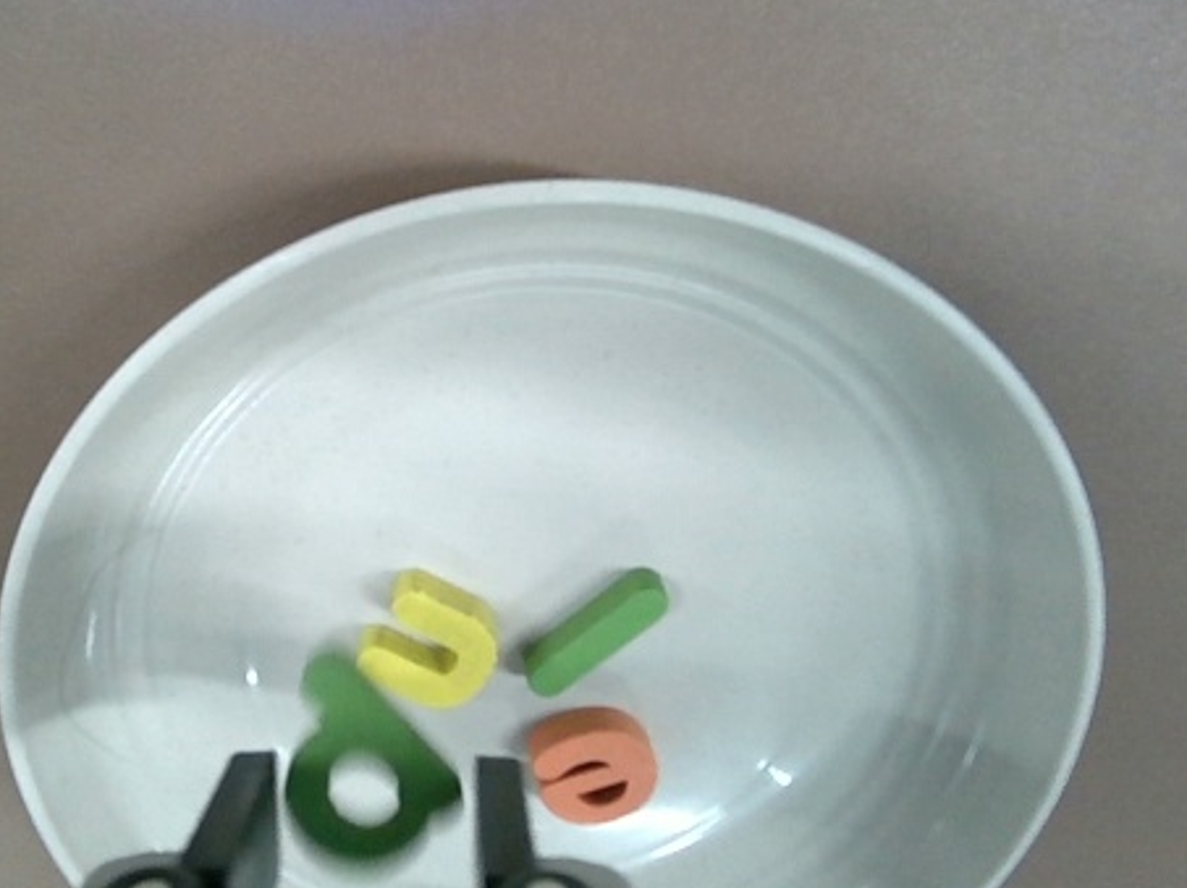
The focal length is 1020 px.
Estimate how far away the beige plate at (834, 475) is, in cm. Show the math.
Real span ≈ 18.5 cm
Edges: (34, 494), (1103, 626)
Span in pixels = √((1103 − 34)² + (626 − 494)²) = 1077 px
Depth = focal length × real span ÷ span in pixels = 1020 × 18.5 ÷ 1077 = 17.5 cm
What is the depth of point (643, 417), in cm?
18.3
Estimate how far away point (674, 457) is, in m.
0.187
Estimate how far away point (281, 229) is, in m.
0.176
